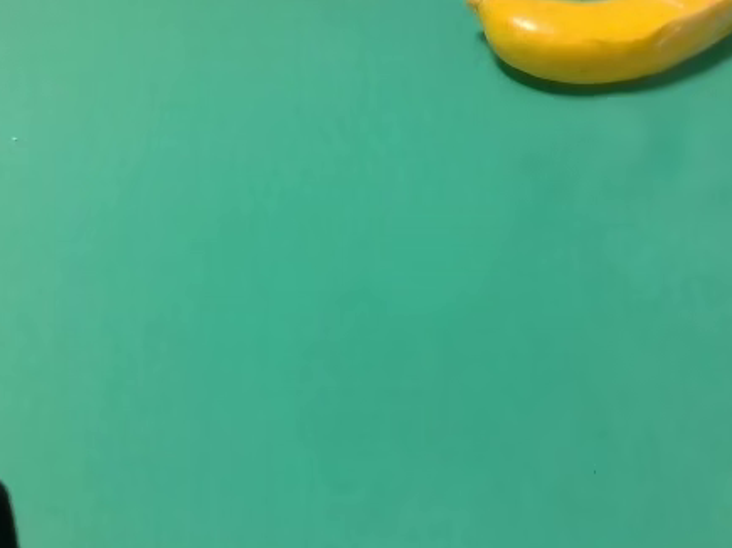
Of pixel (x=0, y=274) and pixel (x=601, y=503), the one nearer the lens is pixel (x=601, y=503).
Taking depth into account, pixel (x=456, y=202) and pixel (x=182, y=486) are 16.4 centimeters apart.
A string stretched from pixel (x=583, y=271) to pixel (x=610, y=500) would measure 9.7 centimeters.
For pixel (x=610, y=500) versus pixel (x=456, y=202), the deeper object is pixel (x=456, y=202).
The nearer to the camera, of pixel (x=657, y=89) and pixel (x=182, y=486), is pixel (x=182, y=486).
